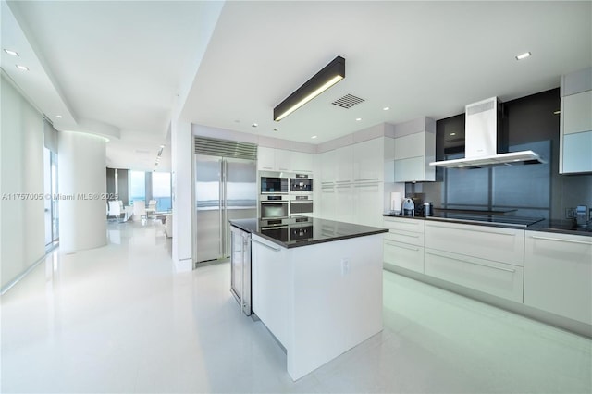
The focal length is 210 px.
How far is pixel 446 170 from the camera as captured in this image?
11.5 ft

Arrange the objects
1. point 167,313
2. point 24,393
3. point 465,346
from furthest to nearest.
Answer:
1. point 167,313
2. point 465,346
3. point 24,393

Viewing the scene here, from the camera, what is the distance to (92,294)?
2715 millimetres

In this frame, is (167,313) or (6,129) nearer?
(167,313)

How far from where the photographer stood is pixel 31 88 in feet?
9.56

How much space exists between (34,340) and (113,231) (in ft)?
22.4

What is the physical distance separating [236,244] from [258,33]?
2.07 metres

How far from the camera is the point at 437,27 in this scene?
5.19 ft

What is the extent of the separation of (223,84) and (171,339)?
2.57 metres

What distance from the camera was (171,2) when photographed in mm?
1712

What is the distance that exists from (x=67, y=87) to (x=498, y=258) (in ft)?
20.1

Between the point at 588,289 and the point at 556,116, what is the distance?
6.28ft

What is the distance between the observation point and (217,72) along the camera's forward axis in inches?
84.5

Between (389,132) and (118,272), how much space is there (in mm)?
5134

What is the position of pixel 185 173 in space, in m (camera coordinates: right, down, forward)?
(-1.89, -0.40, 3.65)

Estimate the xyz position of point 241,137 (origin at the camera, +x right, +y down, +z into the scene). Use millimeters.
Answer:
(-1062, -1171, 4195)

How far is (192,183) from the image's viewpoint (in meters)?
3.76

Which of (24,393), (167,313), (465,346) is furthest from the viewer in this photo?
(167,313)

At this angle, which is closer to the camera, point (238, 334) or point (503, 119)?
point (238, 334)

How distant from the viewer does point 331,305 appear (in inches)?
65.1

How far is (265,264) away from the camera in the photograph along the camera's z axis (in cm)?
190

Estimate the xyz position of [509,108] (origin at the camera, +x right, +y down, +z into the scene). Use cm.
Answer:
(285, -118, 286)

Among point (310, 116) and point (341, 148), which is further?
point (341, 148)
